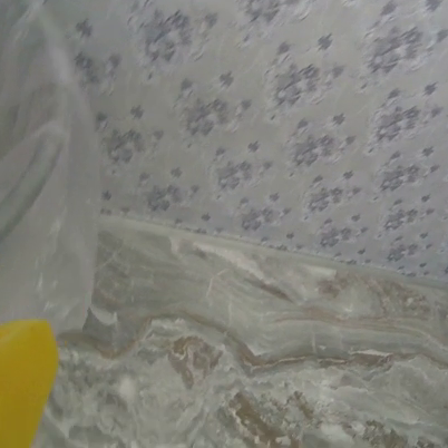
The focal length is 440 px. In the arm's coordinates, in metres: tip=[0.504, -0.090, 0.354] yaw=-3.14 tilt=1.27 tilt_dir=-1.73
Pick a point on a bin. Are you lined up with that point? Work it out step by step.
Bin: at (5, 192)
Spot straight below the gripper: below the image
Offset right in the image ≈ -0.073 m
Offset up in the image ≈ 0.060 m
Image right, in the arm's axes = (cos(yaw), sin(yaw)) = (cos(-3.14), sin(-3.14)) = (-1.000, -0.002)
Image up, in the arm's axes = (-sin(yaw), cos(yaw)) = (0.002, -1.000)
Move = offset right × image right + offset up × image up = -0.073 × (-1.000, -0.002) + 0.060 × (0.002, -1.000) = (0.073, -0.060) m
New position = tip + move = (0.504, -0.090) + (0.073, -0.060) = (0.577, -0.150) m
Length of the move = √(0.073² + (-0.060)²) = 0.094 m
Lined up (within 0.02 m)? 0.094 ≥ 0.02, so no
